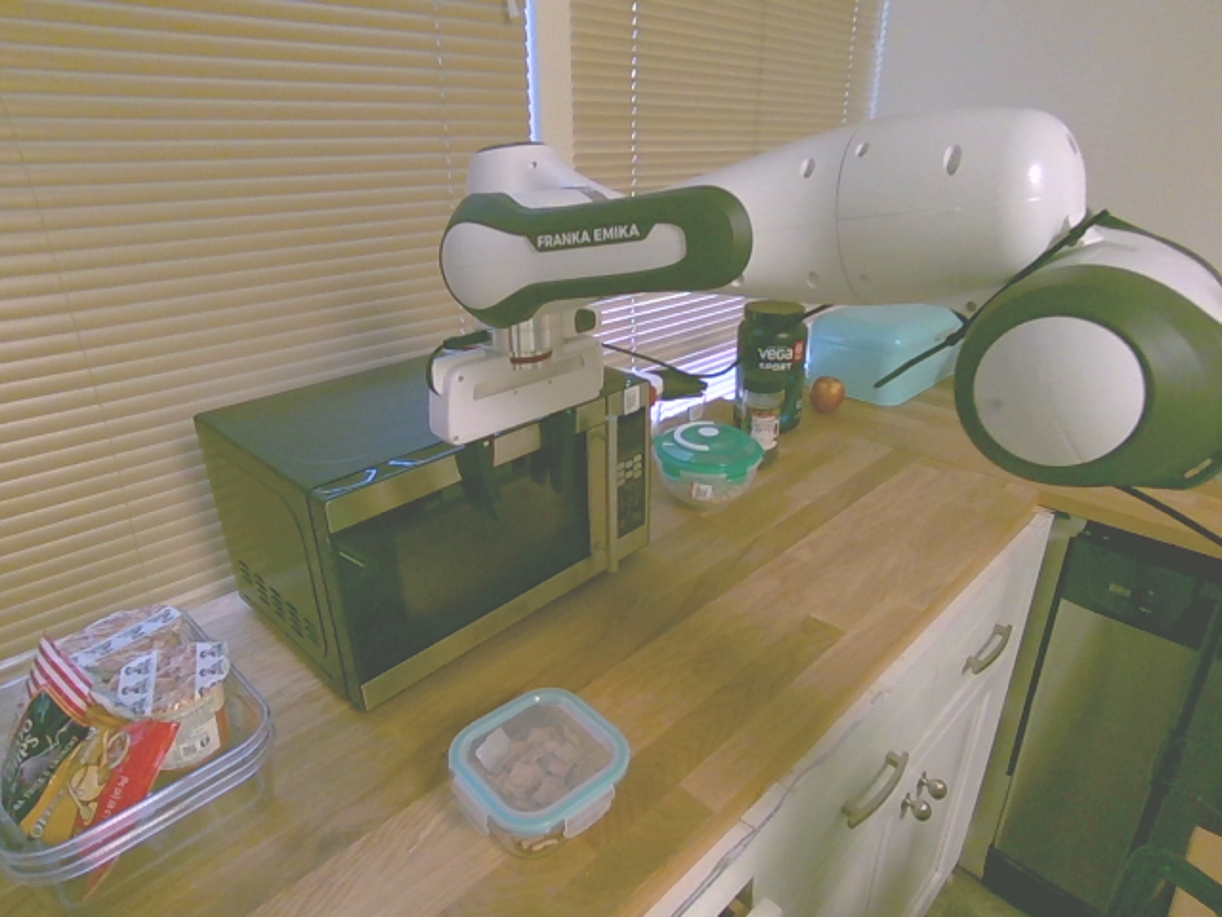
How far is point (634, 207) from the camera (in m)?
0.479
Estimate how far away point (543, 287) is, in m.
0.534
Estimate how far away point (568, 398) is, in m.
0.786
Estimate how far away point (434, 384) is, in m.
0.682
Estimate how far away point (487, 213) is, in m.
0.543
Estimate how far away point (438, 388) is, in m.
0.686
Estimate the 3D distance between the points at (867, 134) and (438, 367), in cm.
40.0
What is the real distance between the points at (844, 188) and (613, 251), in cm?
14.6
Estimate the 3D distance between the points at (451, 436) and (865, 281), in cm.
39.4
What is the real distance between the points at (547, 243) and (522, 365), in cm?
21.3
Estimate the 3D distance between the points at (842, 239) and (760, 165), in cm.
7.1
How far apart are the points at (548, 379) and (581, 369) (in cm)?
4.5
